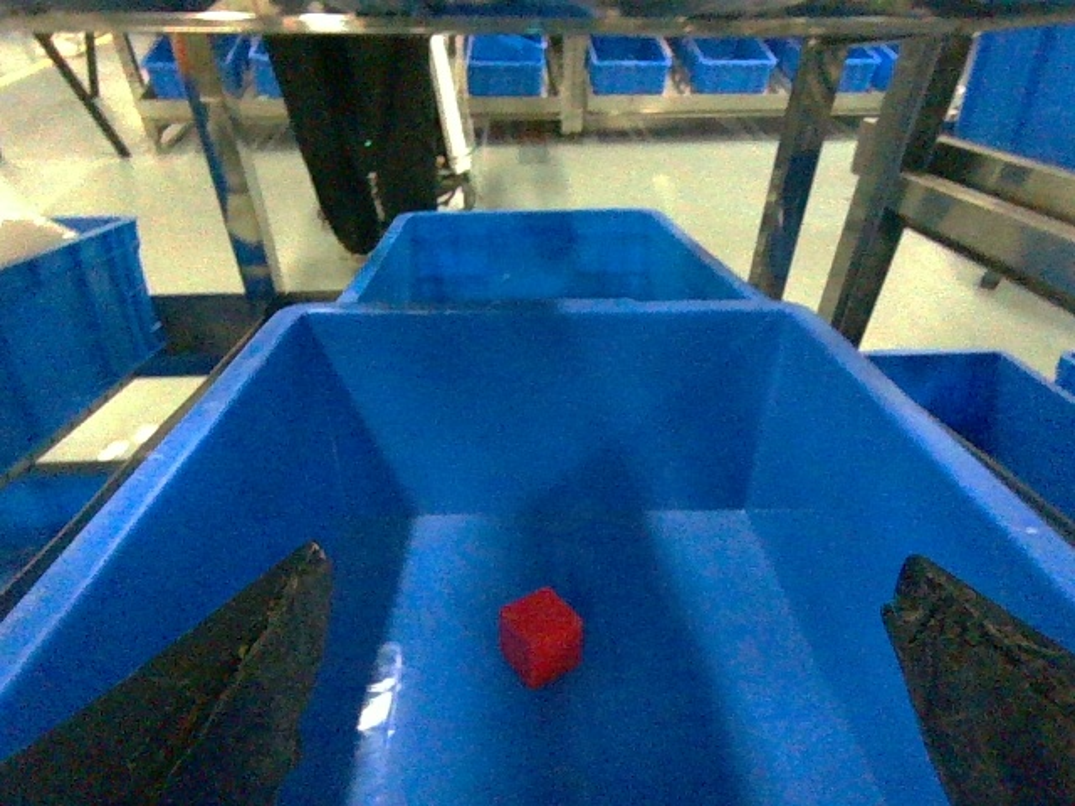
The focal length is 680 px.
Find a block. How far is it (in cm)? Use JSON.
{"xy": [541, 635], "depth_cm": 37.7}
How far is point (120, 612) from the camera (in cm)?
23.4
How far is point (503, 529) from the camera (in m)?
0.511
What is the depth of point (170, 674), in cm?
7.2
